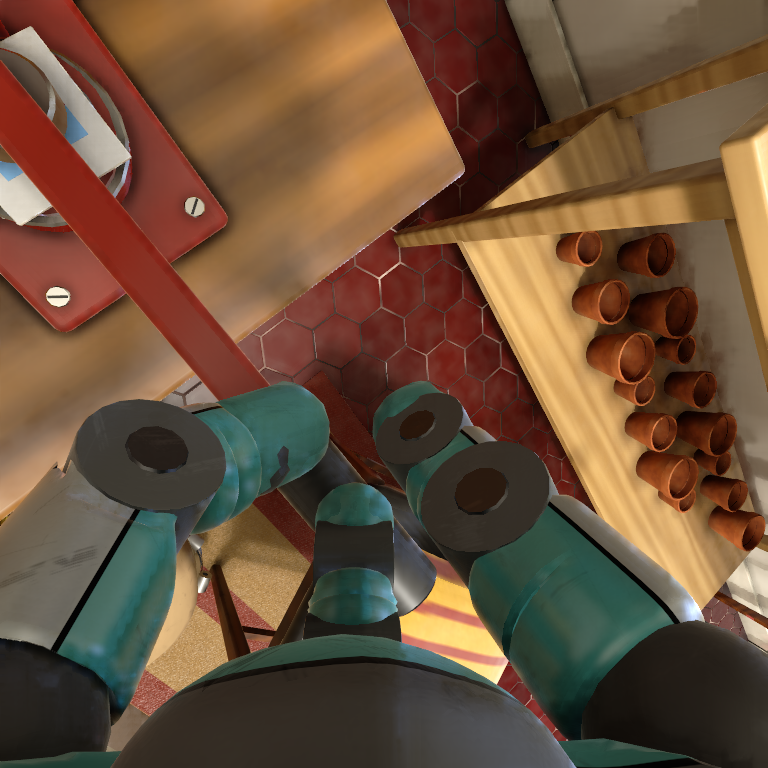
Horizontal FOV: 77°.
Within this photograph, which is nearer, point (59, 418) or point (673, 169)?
point (59, 418)

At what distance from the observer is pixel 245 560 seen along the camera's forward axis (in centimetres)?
111.4

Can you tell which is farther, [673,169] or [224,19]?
[673,169]

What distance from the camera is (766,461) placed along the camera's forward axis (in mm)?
1427

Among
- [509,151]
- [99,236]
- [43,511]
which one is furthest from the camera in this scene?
[509,151]

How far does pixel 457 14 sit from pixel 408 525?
109.7cm

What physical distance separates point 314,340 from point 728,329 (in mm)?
1047

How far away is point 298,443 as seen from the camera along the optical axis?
10.3 cm

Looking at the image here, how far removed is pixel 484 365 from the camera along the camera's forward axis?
129.2cm

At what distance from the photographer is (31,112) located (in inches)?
5.62

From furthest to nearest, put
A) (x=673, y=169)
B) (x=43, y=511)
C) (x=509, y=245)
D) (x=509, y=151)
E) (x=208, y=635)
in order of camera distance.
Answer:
(x=509, y=151)
(x=208, y=635)
(x=509, y=245)
(x=673, y=169)
(x=43, y=511)

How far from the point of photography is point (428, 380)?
122.9cm

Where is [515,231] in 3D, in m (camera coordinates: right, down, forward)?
(0.202, -0.235, 0.742)

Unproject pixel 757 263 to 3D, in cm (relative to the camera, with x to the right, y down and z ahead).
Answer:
(33.2, -10.7, 42.9)

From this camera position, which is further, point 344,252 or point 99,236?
point 344,252

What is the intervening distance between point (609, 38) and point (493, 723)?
1.297m

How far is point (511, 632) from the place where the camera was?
0.219 feet

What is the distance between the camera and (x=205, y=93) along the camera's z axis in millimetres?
245

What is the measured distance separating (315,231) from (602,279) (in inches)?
36.59

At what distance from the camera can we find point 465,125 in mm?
1131

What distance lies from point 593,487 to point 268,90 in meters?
1.148

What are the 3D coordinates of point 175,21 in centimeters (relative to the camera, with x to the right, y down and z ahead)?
(-10.1, -17.6, 23.4)

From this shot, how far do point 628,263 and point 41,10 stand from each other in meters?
1.059
